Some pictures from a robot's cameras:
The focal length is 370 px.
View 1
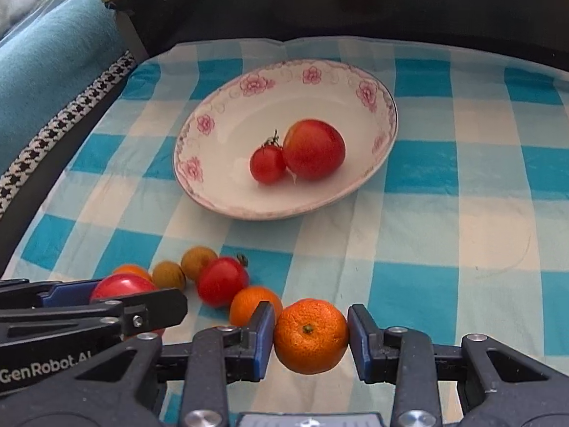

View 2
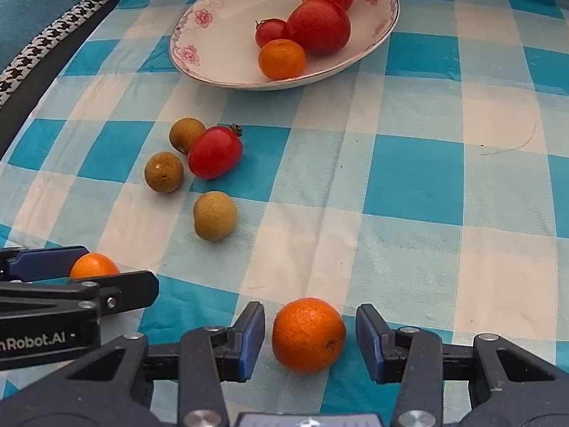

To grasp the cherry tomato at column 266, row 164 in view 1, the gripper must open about 2.8 cm.
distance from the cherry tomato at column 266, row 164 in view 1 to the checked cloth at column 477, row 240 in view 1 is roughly 16.3 cm
